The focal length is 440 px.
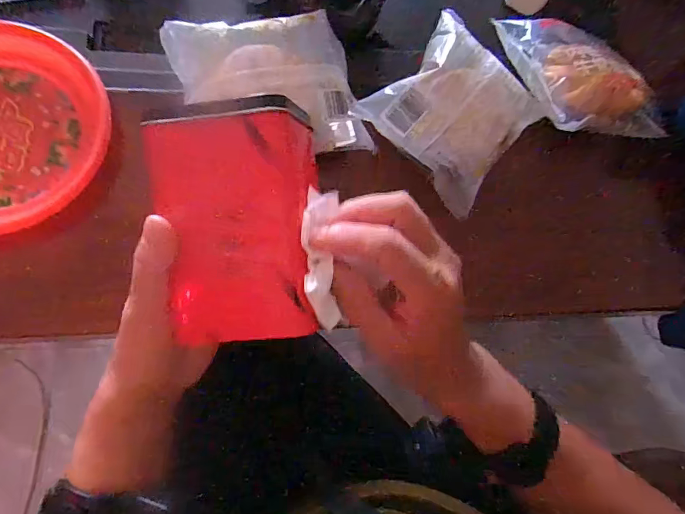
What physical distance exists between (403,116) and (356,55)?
0.129 m

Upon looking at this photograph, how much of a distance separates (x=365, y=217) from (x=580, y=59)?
26.5cm

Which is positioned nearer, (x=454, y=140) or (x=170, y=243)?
(x=170, y=243)

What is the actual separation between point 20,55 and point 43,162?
9.2 cm

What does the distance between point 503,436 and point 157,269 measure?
9.44 inches

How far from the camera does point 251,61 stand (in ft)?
1.094

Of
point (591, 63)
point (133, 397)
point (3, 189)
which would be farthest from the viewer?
point (591, 63)

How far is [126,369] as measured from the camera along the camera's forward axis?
266 mm

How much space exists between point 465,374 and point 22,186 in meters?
0.355

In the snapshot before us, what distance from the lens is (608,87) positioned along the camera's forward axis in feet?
1.249

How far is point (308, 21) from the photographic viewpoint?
355mm

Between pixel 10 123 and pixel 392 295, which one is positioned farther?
pixel 10 123

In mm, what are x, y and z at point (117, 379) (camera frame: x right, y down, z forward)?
(-137, 74, 265)

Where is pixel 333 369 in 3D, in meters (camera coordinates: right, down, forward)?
(-0.007, 0.088, 0.344)

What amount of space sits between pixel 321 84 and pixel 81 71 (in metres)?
0.192

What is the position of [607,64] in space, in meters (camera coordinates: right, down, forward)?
(0.218, -0.159, 0.370)

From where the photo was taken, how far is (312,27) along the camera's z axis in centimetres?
35.2

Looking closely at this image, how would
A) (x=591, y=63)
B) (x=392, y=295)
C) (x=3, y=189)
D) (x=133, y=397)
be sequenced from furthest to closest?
(x=591, y=63), (x=3, y=189), (x=133, y=397), (x=392, y=295)

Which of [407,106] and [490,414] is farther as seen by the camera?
[407,106]

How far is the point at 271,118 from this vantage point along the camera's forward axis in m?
0.241

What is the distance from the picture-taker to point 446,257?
25.2cm

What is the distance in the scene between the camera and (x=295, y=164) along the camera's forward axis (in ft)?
0.857

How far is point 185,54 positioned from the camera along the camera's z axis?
1.124 ft
